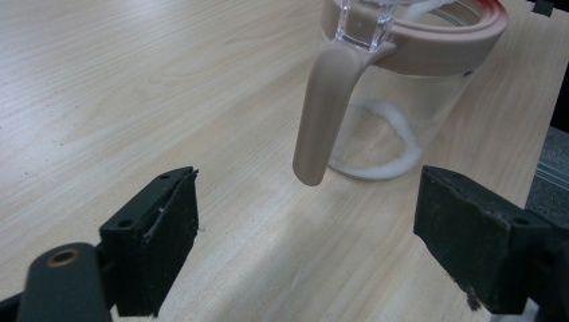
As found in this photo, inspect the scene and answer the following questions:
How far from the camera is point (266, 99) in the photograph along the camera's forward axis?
0.22 m

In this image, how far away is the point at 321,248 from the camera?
14.9 cm

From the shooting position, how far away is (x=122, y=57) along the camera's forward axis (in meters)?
0.24

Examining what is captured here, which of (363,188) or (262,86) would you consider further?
(262,86)

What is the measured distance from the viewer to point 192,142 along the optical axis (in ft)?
0.62

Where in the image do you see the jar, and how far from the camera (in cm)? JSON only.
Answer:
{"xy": [408, 101], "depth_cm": 13.4}

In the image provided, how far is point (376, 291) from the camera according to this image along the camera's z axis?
0.449 feet

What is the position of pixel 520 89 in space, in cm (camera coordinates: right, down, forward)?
(21.0, -6.4, 25.7)

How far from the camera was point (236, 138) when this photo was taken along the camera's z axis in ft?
0.64

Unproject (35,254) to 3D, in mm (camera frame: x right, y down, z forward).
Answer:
(-118, 44, 137)

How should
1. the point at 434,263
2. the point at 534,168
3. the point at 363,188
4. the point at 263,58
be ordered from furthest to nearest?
the point at 263,58
the point at 534,168
the point at 363,188
the point at 434,263

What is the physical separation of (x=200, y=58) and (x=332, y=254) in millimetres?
198

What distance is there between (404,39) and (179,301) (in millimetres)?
143

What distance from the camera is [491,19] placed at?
0.12 m

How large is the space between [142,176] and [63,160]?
5.0 cm

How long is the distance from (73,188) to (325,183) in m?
0.14

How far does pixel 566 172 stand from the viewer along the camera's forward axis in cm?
97.9

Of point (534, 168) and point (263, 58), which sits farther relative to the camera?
point (263, 58)
